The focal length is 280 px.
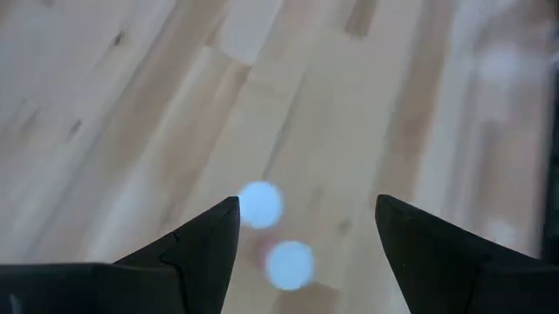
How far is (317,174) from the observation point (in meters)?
0.238

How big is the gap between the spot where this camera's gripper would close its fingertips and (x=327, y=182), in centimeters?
13.2

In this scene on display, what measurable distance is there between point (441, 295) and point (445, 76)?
0.291m

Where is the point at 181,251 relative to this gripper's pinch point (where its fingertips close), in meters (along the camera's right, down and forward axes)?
(-0.033, 0.002, -0.046)

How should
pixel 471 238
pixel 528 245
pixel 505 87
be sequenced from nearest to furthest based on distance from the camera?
1. pixel 471 238
2. pixel 528 245
3. pixel 505 87

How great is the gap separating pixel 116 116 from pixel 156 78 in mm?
43

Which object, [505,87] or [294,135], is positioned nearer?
[294,135]

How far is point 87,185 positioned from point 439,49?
353mm

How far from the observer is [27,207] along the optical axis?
183 mm

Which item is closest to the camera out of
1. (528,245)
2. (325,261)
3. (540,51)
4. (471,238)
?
(471,238)

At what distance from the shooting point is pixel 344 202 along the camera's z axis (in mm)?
238

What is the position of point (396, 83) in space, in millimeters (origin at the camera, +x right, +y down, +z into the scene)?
(114, -76, 279)

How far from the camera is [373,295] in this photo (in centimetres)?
22.7

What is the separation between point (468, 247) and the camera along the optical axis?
0.214 ft

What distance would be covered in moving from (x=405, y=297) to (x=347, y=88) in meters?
0.209

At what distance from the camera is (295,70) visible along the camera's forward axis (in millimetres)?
254

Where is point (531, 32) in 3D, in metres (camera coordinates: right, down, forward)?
(0.309, -0.158, 0.348)

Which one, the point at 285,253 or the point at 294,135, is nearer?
the point at 285,253

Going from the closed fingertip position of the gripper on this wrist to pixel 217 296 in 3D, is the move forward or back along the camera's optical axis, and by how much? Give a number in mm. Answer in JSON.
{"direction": "back", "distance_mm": 29}

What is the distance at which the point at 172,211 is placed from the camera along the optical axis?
0.671ft

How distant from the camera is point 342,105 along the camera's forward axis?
0.259m

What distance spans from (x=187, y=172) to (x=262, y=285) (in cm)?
10.1

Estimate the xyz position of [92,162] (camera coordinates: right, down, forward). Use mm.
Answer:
(-135, 2, 198)

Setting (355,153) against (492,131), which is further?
(492,131)

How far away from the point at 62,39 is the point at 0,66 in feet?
0.141

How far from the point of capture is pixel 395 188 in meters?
0.253

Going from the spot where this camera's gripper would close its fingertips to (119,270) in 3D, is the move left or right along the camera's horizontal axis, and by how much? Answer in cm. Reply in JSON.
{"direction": "left", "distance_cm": 3.3}
